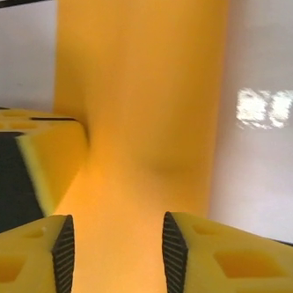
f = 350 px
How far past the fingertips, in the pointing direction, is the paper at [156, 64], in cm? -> Approximately 4.9 cm
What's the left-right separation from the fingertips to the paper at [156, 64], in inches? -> 0.5 in right
